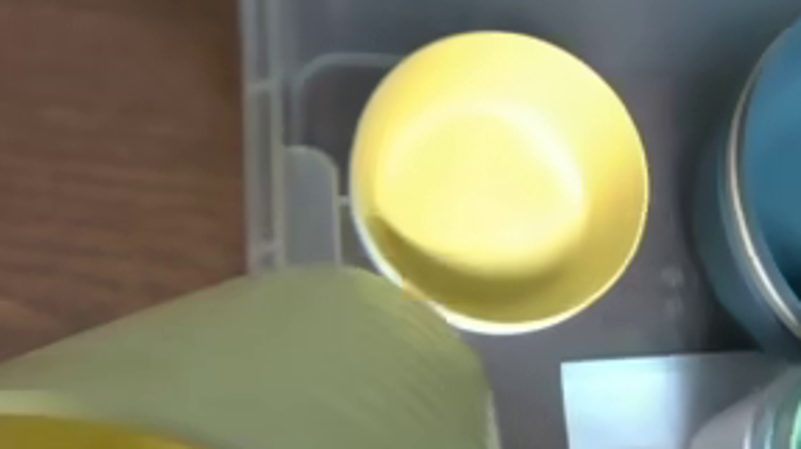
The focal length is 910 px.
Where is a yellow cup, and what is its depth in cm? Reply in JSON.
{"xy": [500, 157], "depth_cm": 40.3}
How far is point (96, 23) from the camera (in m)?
0.40
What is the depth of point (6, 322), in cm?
37.6
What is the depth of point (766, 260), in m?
0.35
